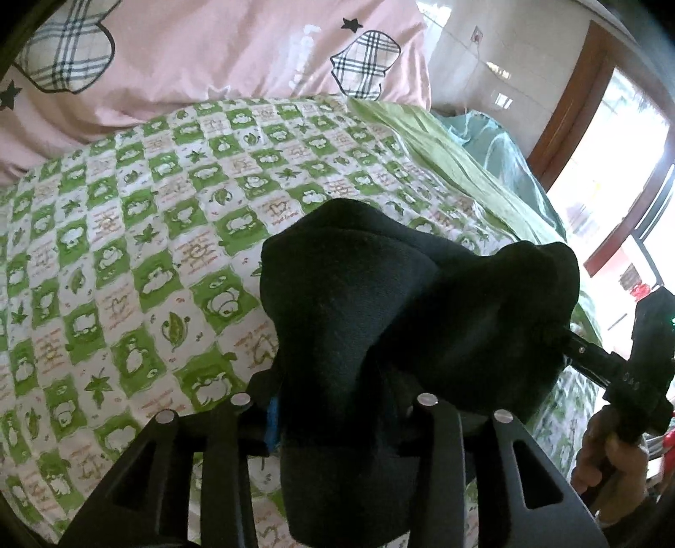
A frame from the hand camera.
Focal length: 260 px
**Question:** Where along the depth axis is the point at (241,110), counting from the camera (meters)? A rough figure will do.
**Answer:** 0.30 meters

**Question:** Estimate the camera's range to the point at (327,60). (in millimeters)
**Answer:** 357 millimeters

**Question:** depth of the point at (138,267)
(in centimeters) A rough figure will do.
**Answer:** 17 centimeters

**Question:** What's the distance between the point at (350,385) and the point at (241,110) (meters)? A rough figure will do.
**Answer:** 0.39 meters

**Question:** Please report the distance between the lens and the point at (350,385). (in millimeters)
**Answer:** 93 millimeters

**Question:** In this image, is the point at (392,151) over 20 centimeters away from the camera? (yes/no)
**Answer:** yes

